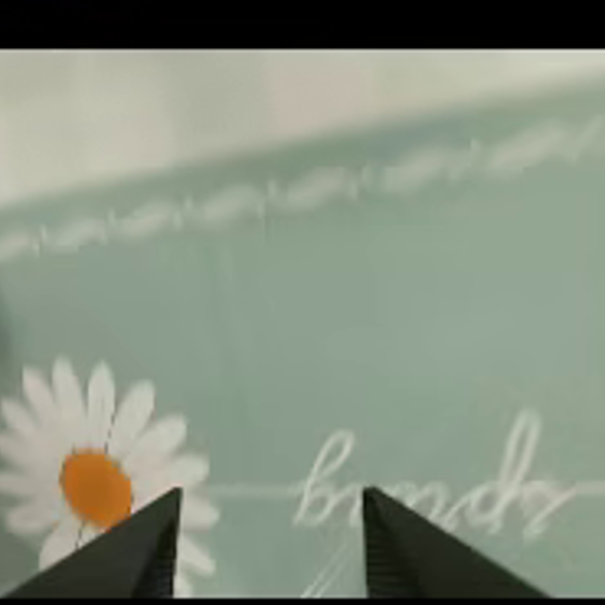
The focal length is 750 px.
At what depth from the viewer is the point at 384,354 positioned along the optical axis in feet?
0.88

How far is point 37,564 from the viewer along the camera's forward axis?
14.19 inches

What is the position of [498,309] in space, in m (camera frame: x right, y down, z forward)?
(0.065, 0.002, 0.252)

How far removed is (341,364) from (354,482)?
46 millimetres

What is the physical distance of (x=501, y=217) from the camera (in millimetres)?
248

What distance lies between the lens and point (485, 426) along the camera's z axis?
25.9cm

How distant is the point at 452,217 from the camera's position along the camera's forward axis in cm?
25.4

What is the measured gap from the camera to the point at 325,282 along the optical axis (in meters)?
0.27

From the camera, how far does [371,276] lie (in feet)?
0.88

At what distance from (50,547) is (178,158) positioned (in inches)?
7.92

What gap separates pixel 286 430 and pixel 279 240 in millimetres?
74

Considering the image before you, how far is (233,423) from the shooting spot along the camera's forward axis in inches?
11.78

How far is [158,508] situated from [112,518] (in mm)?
179

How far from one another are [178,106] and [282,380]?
111 millimetres

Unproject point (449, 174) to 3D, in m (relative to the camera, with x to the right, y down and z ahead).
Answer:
(0.048, -0.042, 0.253)

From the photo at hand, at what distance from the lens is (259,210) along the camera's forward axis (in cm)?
28.0

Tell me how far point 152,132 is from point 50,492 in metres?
0.18

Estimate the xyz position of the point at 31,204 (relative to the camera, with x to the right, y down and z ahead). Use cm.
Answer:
(-11.6, -4.2, 31.9)
